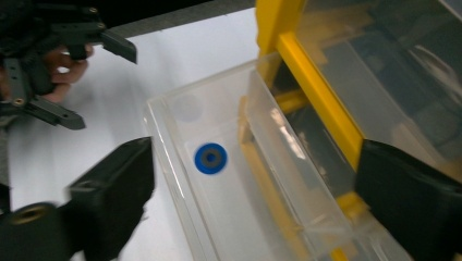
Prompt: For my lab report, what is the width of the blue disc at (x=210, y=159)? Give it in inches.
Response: Around 1.1 in.

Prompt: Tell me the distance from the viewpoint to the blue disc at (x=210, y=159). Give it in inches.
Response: Around 8.0 in.

